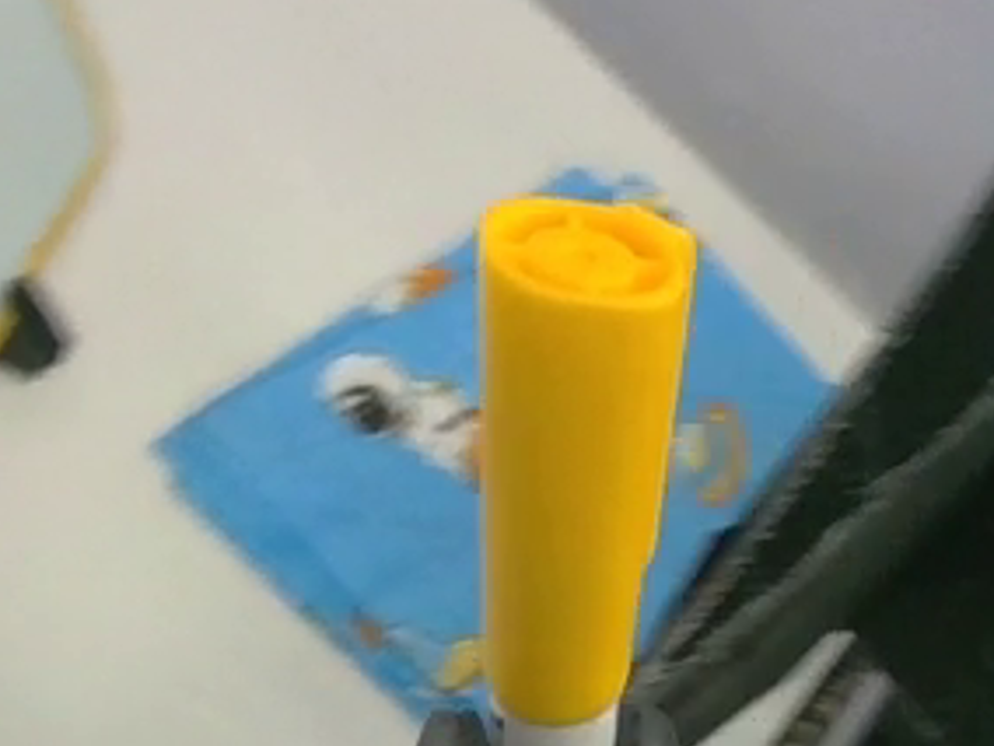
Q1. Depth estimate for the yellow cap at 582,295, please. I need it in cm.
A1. Looks like 8.4 cm.

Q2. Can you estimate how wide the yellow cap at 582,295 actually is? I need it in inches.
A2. Just about 0.5 in.

